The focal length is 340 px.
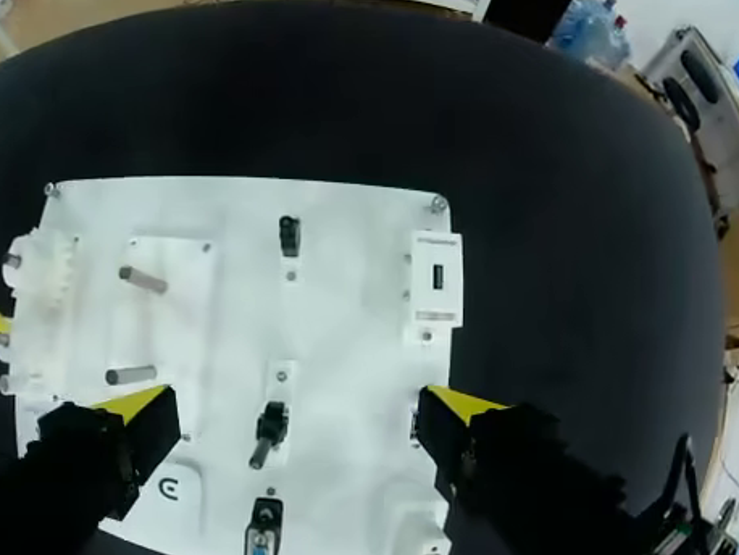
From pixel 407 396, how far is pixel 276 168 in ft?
0.515

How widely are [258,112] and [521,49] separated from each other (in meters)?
0.273

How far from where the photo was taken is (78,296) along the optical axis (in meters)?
0.160

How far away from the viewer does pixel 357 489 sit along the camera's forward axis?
0.539 feet

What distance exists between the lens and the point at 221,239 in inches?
7.21

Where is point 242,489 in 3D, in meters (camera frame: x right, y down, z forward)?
(-0.066, 0.120, 0.155)

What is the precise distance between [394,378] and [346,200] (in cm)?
10.5

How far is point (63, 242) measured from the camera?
0.153m

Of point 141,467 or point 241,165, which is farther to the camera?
point 241,165

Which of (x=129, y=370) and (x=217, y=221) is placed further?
(x=217, y=221)

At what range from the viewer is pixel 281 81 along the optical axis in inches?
8.60

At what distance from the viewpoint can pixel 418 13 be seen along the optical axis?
259 millimetres

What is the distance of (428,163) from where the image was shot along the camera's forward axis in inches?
8.55

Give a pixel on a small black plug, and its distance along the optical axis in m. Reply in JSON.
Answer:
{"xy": [268, 434], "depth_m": 0.137}

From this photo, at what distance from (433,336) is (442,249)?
0.156 feet

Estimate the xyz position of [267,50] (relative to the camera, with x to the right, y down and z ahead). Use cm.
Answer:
(-7.6, -18.6, 22.5)

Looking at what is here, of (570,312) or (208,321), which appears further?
(570,312)

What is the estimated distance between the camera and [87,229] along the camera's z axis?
0.170 meters
